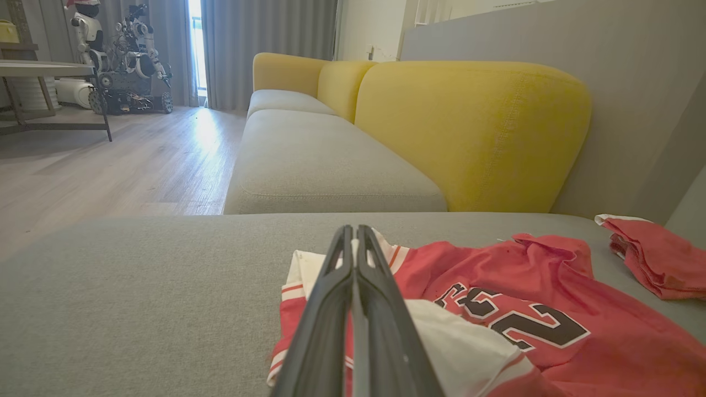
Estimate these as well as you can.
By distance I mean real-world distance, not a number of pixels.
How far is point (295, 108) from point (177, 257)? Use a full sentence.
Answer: The vector from point (295, 108) to point (177, 257) has a length of 1479 mm.
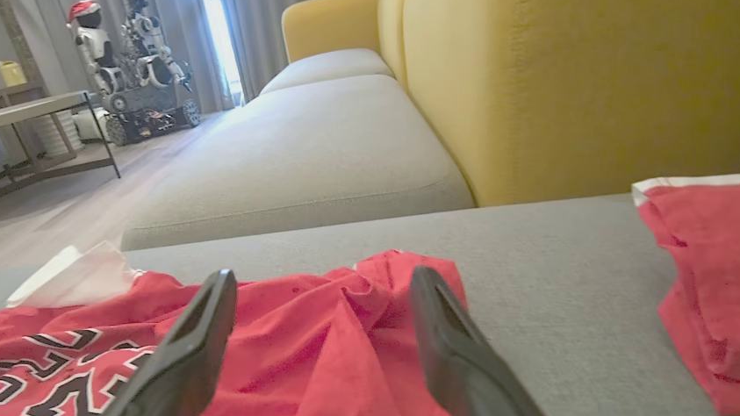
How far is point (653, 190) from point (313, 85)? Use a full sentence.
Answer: The vector from point (653, 190) to point (313, 85) has a length of 1309 mm.
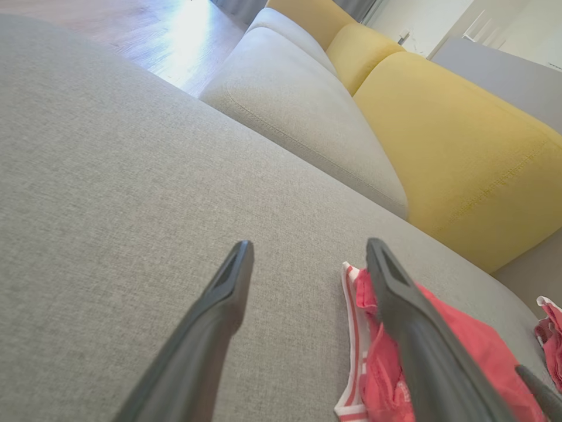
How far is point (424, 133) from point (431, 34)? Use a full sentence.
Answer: The vector from point (424, 133) to point (431, 34) has a length of 1298 mm.
